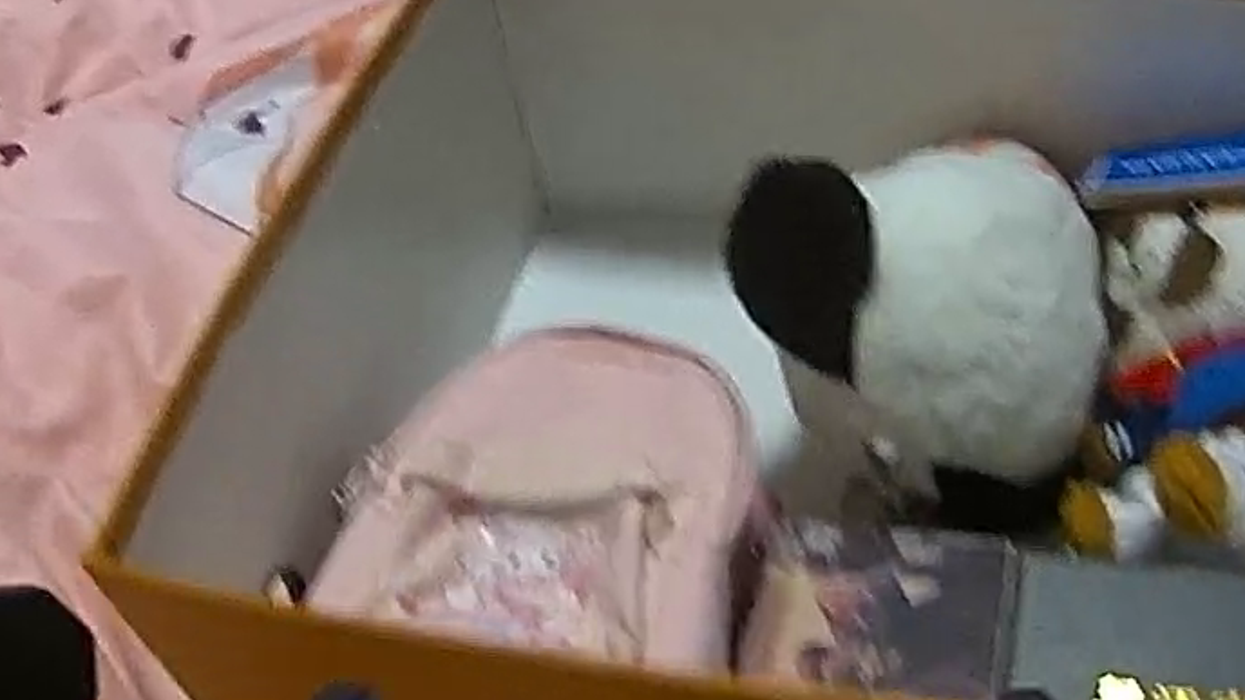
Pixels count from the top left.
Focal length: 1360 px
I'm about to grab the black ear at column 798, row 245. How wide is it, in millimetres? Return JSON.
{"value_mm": 35}
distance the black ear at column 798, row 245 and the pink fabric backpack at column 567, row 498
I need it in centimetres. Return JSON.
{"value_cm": 7.4}
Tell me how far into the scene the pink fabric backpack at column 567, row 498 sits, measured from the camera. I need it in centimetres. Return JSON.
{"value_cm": 28.6}
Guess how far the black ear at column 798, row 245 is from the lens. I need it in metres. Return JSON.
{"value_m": 0.295}
